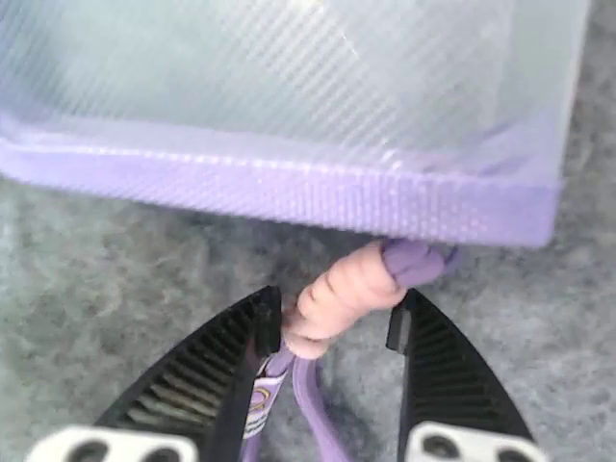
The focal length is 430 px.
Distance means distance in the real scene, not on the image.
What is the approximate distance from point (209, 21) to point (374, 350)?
9.6cm

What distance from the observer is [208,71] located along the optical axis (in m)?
0.102

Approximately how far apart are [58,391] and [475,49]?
155mm

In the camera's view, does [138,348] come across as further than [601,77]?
Yes

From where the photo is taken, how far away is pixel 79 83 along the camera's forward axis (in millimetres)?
105

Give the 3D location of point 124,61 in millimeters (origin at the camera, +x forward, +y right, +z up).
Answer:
(102, -45, 40)

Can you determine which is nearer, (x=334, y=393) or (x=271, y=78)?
(x=271, y=78)

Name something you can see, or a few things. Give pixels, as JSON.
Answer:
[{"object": "purple cord", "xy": [309, 403]}]

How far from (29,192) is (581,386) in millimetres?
163

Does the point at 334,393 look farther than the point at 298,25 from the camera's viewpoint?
Yes

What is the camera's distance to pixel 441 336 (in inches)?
4.11

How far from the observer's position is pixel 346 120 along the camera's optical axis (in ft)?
0.343

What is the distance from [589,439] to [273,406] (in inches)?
3.85

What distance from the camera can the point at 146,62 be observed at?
10.2cm

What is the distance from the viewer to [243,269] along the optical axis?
119 millimetres

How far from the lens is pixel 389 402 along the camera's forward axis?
0.133 meters

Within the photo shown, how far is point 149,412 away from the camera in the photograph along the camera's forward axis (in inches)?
3.19

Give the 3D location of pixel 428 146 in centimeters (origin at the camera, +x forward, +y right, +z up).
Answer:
(10.6, 2.7, 2.1)
